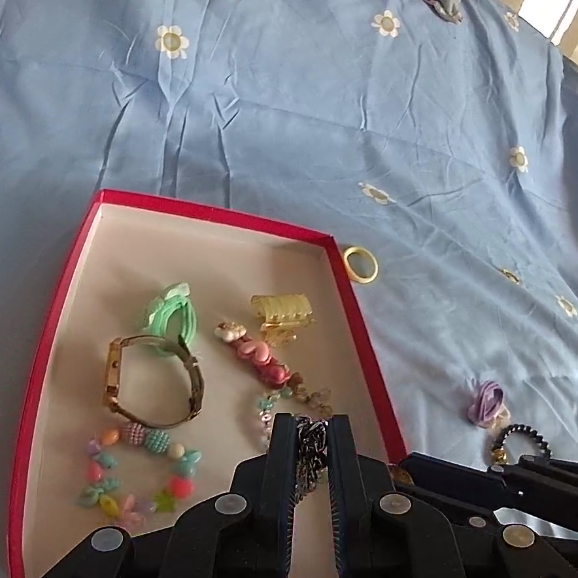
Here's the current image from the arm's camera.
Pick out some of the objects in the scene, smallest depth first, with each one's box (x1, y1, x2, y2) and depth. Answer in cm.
- colorful bead bracelet: [77, 422, 201, 533]; 17.2 cm
- green hair tie: [143, 282, 197, 356]; 26.0 cm
- colorful bead bracelet: [256, 373, 333, 446]; 26.4 cm
- purple hair tie: [467, 380, 504, 428]; 31.4 cm

